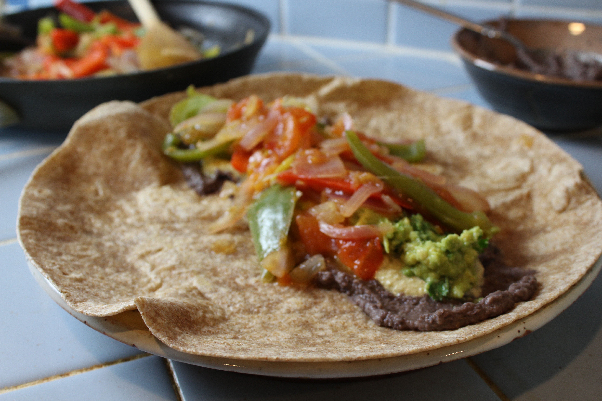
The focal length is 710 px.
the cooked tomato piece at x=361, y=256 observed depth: 31.1 cm
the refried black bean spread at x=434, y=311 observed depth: 28.9 cm
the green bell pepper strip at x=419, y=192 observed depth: 32.8 cm
